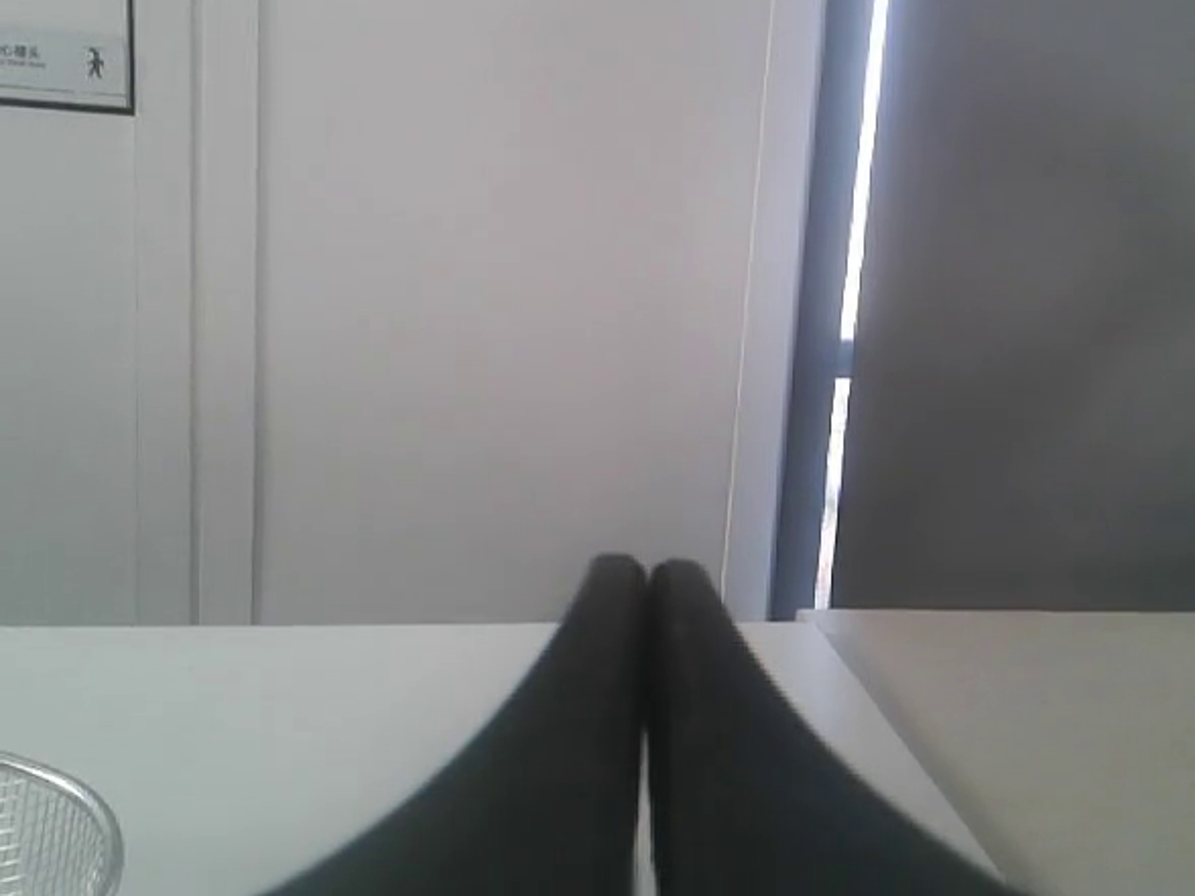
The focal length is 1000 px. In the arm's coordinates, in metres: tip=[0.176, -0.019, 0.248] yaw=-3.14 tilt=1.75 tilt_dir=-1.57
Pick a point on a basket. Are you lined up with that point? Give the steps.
Basket: pixel (61, 836)
Going straight down, the gripper lands: below the image
Offset right in the image ~ -0.238 m
Offset up in the image ~ 0.270 m
Image right, in the arm's axes = (cos(yaw), sin(yaw)) = (cos(-3.14), sin(-3.14)) = (-1.000, -0.002)
Image up, in the arm's axes = (-sin(yaw), cos(yaw)) = (0.002, -1.000)
Move = offset right * image right + offset up * image up = -0.238 * (-1.000, -0.002) + 0.270 * (0.002, -1.000) = (0.239, -0.270) m
Target = tip + move = (0.176, -0.019) + (0.239, -0.270) = (0.415, -0.289) m
Distance to move = sqrt(0.239**2 + (-0.270)**2) = 0.361 m
Lined up (within 0.02 m)? 0.361 >= 0.02, so no
